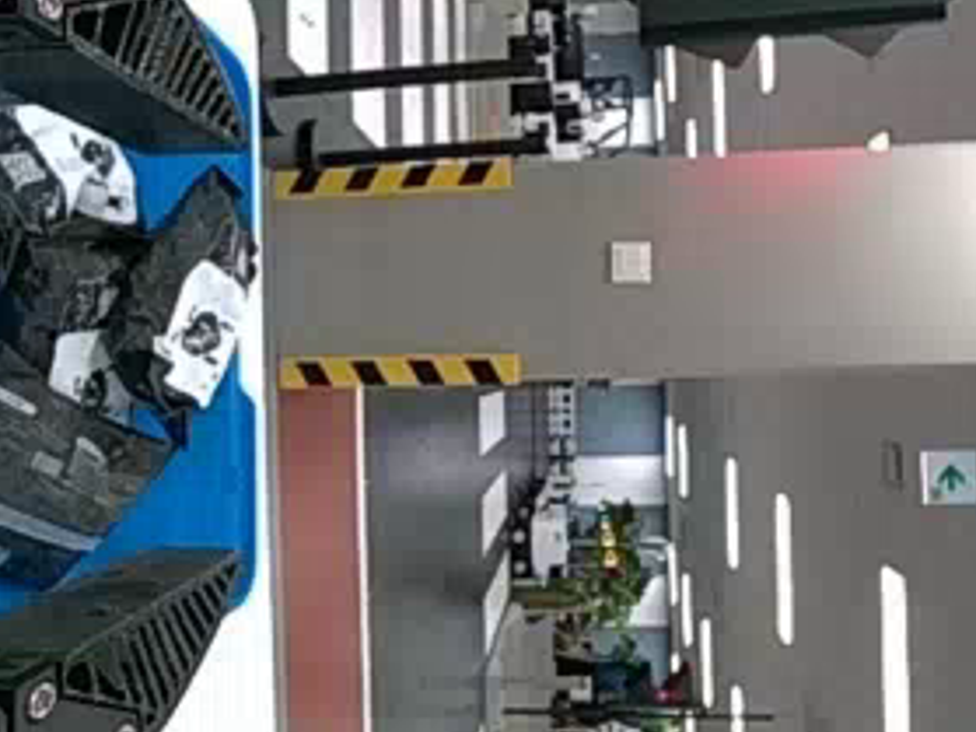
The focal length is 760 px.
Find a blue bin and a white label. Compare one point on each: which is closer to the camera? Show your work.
Blue bin: pixel (197, 502), depth ≈ 43.7 cm
White label: pixel (197, 344), depth ≈ 38.9 cm
Comparison: 38.9 < 43.7
Closer: white label
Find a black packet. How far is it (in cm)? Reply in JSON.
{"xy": [33, 471], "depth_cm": 30.6}
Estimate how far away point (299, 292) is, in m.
2.49
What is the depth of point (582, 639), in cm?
984.1
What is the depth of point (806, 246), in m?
2.33
